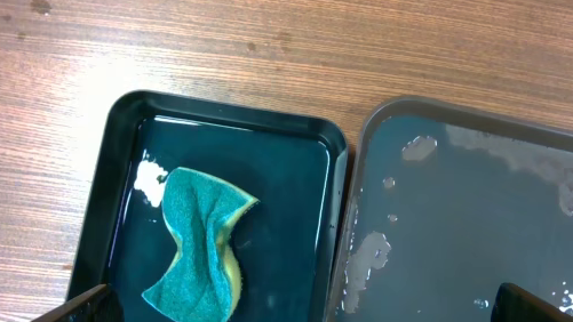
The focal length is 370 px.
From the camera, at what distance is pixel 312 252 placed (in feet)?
1.022

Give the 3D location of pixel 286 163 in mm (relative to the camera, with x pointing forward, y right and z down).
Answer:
(324, 0, 3)

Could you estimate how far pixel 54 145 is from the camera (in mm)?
331

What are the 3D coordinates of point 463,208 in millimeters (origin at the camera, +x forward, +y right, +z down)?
(316, 156, 42)

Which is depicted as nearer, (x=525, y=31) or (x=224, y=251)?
(x=224, y=251)

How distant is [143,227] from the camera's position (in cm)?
31.6

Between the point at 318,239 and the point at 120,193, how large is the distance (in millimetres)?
170

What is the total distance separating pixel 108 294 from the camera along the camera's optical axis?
9.0 centimetres

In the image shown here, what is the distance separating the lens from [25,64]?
0.345 metres

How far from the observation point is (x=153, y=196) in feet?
1.053

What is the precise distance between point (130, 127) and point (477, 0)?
1.125 ft

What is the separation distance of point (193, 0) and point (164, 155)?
5.91 inches

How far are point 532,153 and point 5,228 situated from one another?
462 mm

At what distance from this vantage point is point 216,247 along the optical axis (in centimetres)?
28.4

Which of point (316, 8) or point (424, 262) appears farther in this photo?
point (316, 8)

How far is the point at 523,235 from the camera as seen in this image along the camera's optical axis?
31.1 centimetres

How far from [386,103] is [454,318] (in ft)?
0.632

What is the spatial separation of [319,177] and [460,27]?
0.656ft

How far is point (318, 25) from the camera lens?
13.81 inches

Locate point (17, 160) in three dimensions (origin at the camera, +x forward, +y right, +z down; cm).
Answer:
(32.8, -22.9, 0.0)
